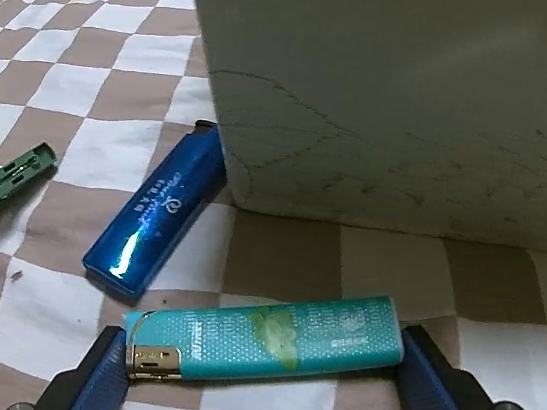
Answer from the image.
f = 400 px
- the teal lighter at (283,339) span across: 2.0 centimeters
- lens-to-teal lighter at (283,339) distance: 10.6 centimeters
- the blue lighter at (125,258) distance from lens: 12.3 centimeters
